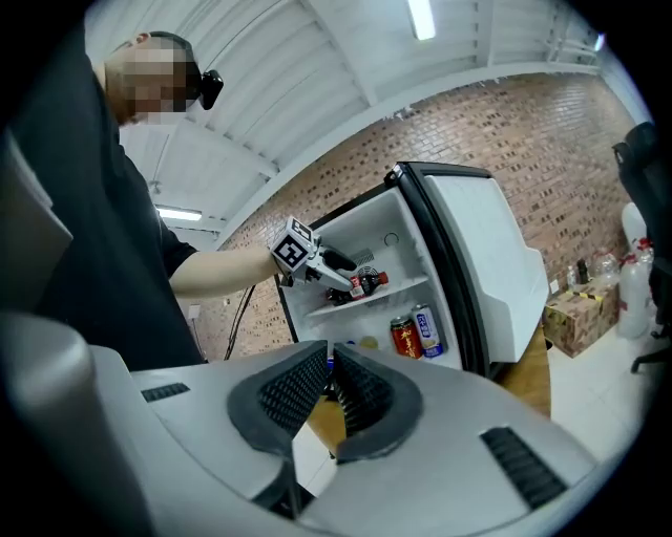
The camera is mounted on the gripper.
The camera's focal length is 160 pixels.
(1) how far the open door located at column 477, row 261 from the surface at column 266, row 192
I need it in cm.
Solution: About 247.2 cm apart.
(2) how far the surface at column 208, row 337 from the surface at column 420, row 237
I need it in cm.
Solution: About 492.6 cm apart.
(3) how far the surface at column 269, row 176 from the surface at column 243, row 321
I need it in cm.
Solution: About 241.6 cm apart.
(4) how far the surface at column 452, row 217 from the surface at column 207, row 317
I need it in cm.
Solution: About 466.7 cm apart.
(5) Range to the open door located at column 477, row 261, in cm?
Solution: Close to 24.7 cm.
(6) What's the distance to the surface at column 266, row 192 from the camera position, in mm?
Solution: About 2086 mm from the camera.
